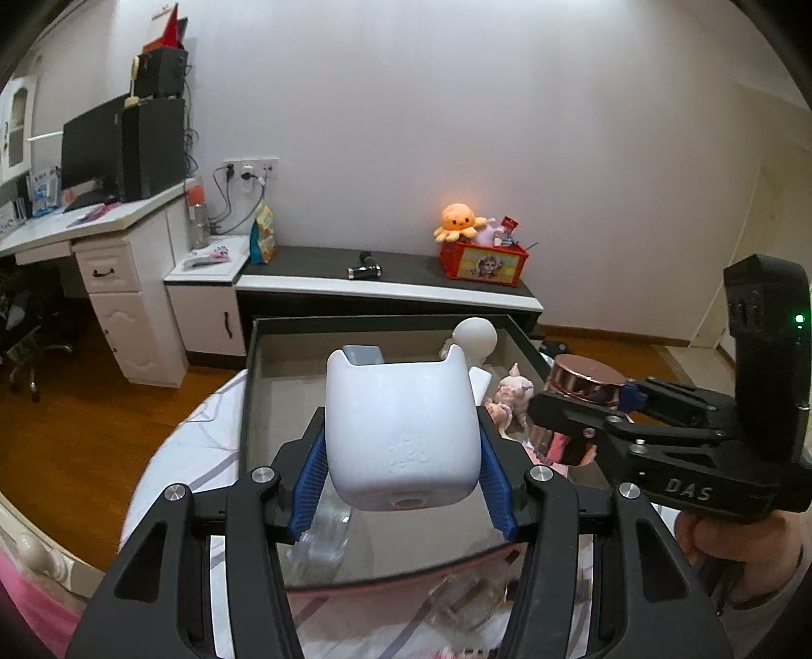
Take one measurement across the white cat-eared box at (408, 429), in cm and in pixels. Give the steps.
True size ≈ 4.6 cm
Opposite edges: (325, 431), (479, 429)
Apparent size = √((479 − 325)² + (431 − 429)²) = 154 px
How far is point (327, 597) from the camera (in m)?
0.12
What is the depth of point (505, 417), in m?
0.25
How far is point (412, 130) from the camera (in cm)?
102.0
